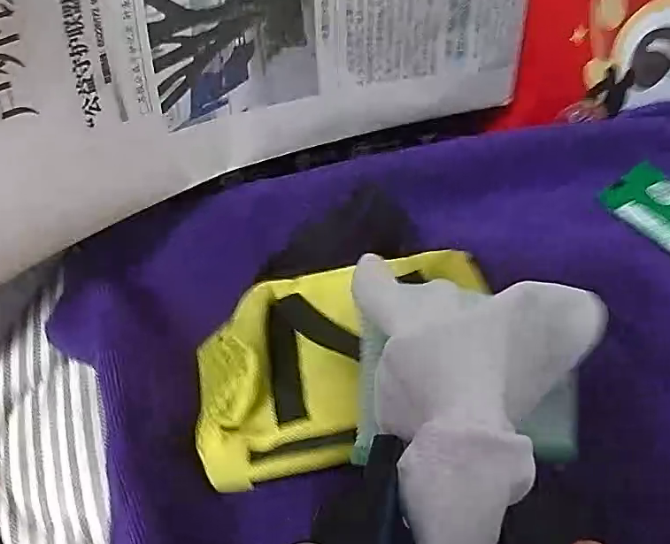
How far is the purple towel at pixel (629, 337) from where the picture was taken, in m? 0.197 meters.
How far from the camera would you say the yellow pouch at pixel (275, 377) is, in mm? 175 millimeters.
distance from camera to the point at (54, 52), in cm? 15.0 centimeters.
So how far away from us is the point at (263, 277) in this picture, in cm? 19.5 centimeters.
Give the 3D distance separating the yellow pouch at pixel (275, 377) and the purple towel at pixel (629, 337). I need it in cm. 14.1 centimeters.
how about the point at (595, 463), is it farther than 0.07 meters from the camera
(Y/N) Y.
